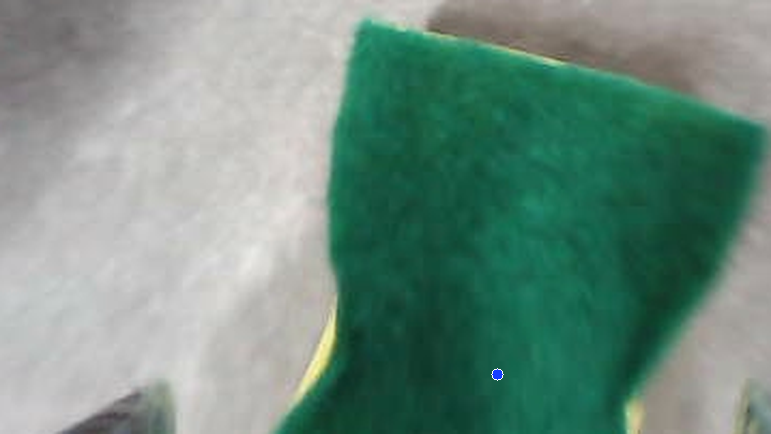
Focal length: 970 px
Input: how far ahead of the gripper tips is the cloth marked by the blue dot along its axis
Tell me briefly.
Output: 1.5 cm from the fingertips.
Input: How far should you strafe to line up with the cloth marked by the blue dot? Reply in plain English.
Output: For the cloth marked by the blue dot: 0.6 cm right.
